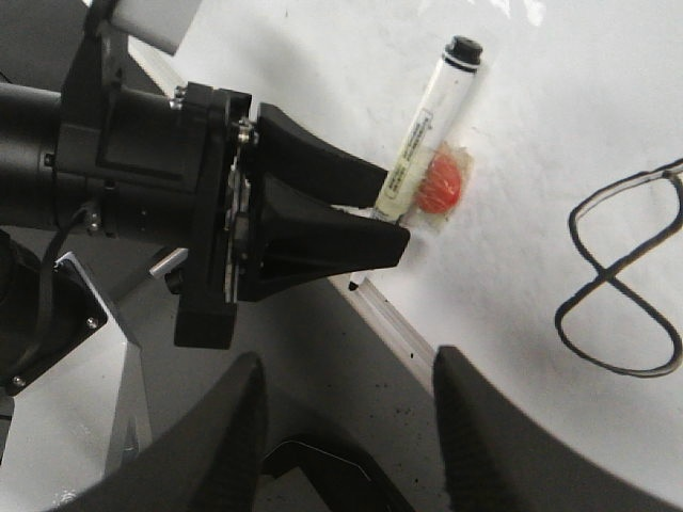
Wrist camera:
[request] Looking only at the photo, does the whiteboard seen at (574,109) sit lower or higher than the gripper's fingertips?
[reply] The whiteboard seen at (574,109) is higher in the photo.
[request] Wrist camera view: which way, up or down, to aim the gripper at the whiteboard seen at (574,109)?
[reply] Shift up, then it points at the whiteboard seen at (574,109).
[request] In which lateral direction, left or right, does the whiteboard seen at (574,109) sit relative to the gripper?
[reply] Looks like right.
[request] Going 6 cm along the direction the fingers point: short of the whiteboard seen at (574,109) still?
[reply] Yes.
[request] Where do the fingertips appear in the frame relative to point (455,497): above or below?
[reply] The fingertips appear above point (455,497) in the frame.
